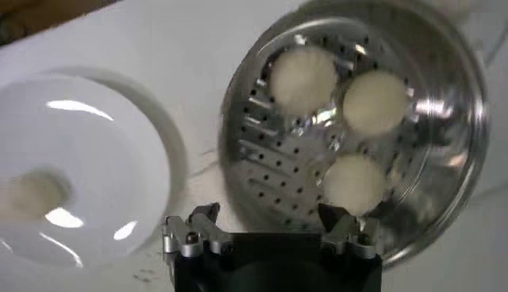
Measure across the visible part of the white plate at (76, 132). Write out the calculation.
True size: about 32.6 cm
Edges: (84, 79), (84, 267)
Apparent size = 267 - 79 = 188 px
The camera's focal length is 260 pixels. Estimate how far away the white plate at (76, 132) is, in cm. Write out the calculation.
Distance = focal length * true size / apparent size = 260 * 32.6 / 188 = 45.1 cm
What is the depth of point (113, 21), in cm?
41.0
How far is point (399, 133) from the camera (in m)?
0.348
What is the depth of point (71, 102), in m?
0.412
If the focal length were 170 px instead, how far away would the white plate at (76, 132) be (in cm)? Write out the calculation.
Distance = focal length * true size / apparent size = 170 * 32.6 / 188 = 29.5 cm
